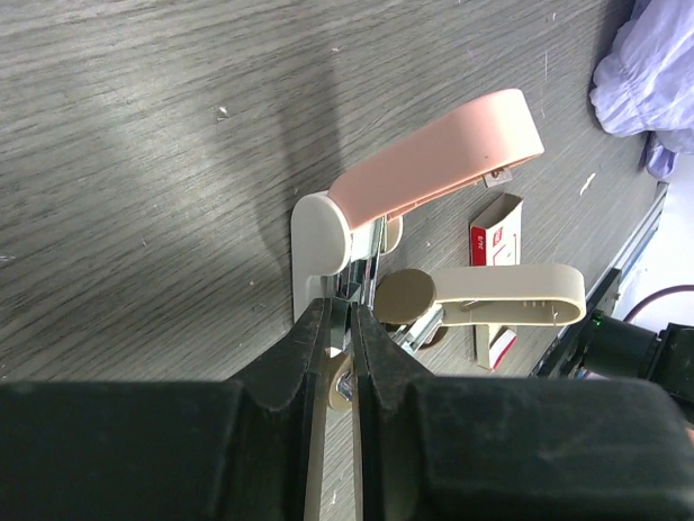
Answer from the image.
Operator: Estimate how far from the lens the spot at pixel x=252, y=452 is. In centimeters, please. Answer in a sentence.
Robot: The spot at pixel x=252, y=452 sits about 4.5 cm away.
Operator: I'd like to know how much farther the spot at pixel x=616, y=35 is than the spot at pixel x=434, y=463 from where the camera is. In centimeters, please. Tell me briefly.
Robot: by 27.2 cm
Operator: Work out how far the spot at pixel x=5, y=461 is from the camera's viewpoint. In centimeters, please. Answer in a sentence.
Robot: It's roughly 3.0 cm from the lens.
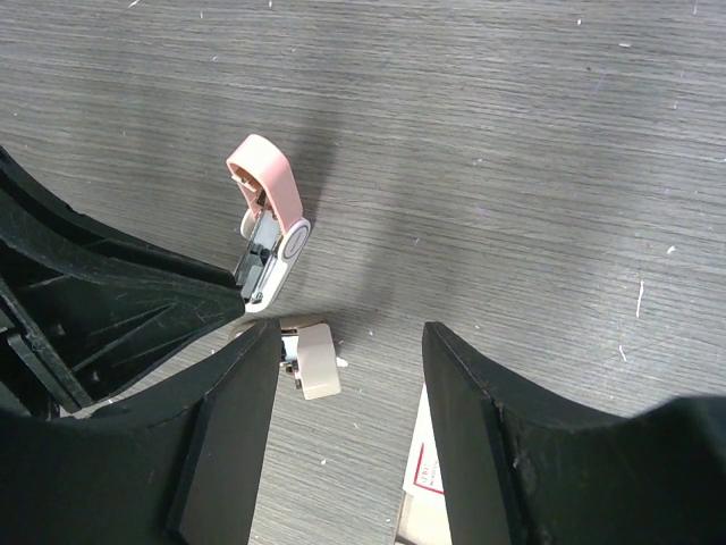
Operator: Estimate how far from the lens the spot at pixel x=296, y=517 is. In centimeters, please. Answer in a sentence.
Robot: The spot at pixel x=296, y=517 sits about 27.6 cm away.
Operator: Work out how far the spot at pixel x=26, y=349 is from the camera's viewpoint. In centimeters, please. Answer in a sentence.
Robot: It's roughly 15.8 cm from the lens.
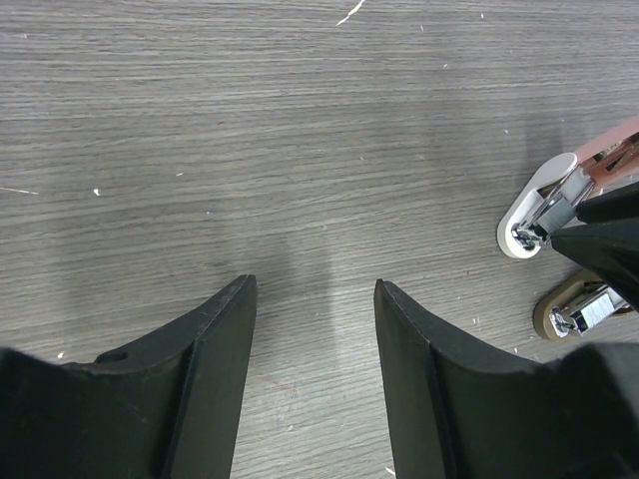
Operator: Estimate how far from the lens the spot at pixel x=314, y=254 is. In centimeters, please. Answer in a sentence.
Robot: The spot at pixel x=314, y=254 sits about 20.0 cm away.
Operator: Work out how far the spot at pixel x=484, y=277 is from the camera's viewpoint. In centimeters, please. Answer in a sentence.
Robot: It's roughly 22.7 cm from the lens.
